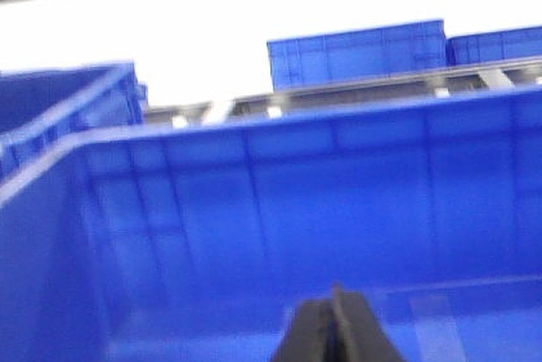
### How far do I need to slide sideways to line up with the blue bin at pixel (x=533, y=238)? Answer in inches. No need to be exact.
right by 7

### how far in front of the tool tip is the blue bin at pixel (x=533, y=238), along the approach
Answer in inches. No need to be exact.
14

